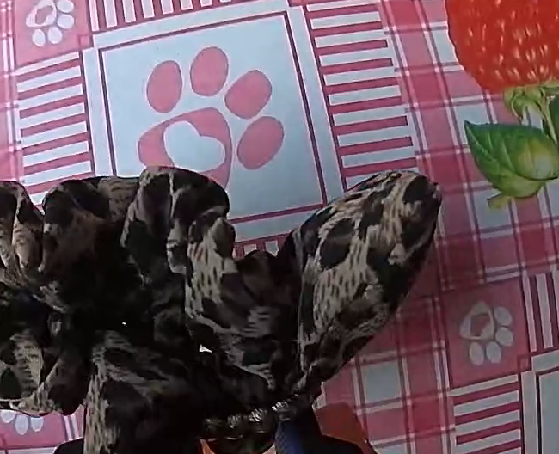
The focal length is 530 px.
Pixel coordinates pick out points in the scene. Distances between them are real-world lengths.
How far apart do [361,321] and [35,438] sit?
120 millimetres

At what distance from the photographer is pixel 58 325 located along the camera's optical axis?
0.087 meters

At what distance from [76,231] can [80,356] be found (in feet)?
0.073

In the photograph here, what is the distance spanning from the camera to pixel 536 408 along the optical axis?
0.151m

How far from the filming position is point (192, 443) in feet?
0.296

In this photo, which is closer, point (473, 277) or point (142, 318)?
point (142, 318)

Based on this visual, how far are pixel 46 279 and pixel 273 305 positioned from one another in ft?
0.130

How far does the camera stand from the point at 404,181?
0.088 m

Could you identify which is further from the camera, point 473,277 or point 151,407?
point 473,277

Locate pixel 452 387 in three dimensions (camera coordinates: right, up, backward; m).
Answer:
(0.054, -0.048, -0.152)

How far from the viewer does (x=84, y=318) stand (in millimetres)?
89

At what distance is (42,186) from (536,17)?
0.580ft

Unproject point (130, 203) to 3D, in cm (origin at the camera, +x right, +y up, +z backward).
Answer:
(-2.7, 0.5, -9.5)

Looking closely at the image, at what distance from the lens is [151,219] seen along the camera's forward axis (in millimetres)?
92

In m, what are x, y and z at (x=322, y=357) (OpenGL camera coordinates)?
(0.008, -0.023, -0.093)

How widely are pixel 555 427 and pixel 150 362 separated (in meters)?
0.138

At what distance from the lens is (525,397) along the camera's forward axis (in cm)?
15.2

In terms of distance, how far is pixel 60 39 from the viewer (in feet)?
0.524

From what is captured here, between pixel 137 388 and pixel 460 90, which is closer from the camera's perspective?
pixel 137 388

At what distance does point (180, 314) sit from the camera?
0.313ft

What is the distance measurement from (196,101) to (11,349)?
99mm
